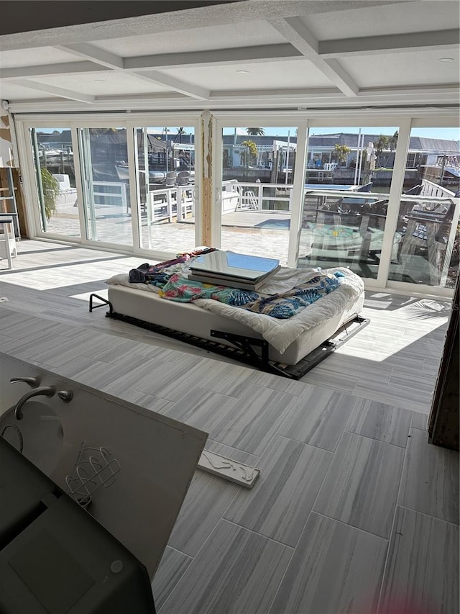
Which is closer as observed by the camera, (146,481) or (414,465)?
(146,481)

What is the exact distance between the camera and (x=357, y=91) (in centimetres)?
430

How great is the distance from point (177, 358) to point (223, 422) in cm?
81

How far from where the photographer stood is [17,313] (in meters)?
3.54

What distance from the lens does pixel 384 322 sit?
13.7ft

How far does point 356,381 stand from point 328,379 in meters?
0.19

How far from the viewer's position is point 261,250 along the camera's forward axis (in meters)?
6.00

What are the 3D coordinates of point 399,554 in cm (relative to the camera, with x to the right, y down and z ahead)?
(55, 81, 139)

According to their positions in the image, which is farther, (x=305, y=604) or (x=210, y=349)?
(x=210, y=349)

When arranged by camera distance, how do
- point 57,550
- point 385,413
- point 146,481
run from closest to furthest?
point 57,550
point 146,481
point 385,413

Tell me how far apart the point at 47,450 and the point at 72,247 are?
255 inches

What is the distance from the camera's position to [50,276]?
5.47 meters

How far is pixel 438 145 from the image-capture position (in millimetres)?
4664

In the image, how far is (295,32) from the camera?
93.5 inches

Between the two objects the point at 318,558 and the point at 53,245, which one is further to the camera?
the point at 53,245

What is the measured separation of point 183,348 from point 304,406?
147cm

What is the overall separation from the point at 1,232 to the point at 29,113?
236 centimetres

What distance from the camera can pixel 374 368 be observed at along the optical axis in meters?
3.21

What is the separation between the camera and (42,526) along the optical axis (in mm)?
933

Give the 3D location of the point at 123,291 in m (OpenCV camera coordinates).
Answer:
(-0.99, -0.14, 3.97)

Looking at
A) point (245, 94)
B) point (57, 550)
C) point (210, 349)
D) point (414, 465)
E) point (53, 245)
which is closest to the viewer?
point (57, 550)

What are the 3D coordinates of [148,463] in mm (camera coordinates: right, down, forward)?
(-208, 398, 1091)

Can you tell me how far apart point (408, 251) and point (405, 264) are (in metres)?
0.16
